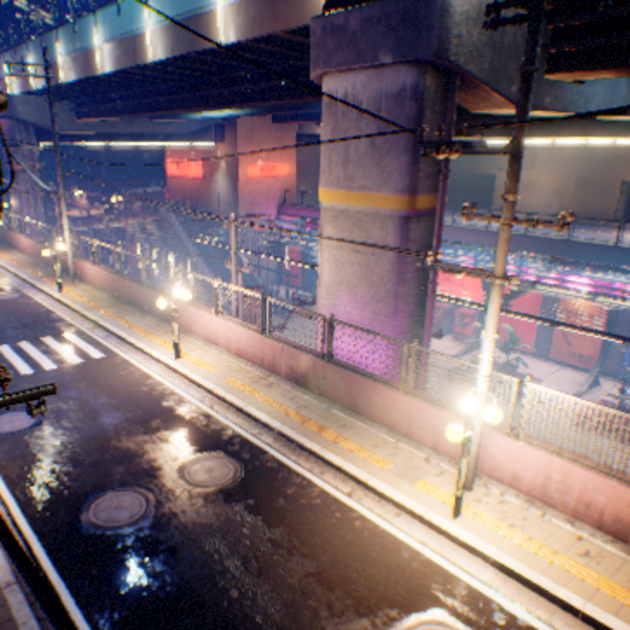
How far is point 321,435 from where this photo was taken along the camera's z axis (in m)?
12.6

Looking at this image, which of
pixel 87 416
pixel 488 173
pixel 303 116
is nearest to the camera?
pixel 87 416

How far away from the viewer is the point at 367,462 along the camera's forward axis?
11.6 meters

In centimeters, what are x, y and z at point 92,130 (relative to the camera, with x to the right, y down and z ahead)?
(-1565, -1273, 3801)

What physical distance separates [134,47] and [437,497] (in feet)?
70.5

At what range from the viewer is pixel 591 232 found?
42.6 meters

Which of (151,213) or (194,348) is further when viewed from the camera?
(151,213)

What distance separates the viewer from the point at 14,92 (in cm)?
3545

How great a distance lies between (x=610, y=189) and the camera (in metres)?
50.5

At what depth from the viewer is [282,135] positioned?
161 feet

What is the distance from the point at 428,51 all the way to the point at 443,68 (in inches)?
23.6

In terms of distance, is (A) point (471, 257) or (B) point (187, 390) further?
(A) point (471, 257)

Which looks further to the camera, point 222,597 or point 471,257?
point 471,257

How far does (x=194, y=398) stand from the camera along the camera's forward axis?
14.7 meters

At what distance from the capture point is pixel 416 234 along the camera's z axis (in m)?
14.1

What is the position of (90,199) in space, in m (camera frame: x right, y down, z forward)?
(-24.16, -12.15, 57.79)

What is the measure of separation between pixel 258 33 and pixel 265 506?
14.1m

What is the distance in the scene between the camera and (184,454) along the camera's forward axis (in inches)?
469

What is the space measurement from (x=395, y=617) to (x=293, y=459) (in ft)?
14.7

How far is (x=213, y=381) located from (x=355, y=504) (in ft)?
20.5

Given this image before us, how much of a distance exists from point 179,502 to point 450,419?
5.74 metres

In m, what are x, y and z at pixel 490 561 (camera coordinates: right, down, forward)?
(2.80, 4.03, 9.09)

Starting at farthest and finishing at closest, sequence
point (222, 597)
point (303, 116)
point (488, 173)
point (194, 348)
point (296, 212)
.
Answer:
point (488, 173) → point (296, 212) → point (303, 116) → point (194, 348) → point (222, 597)
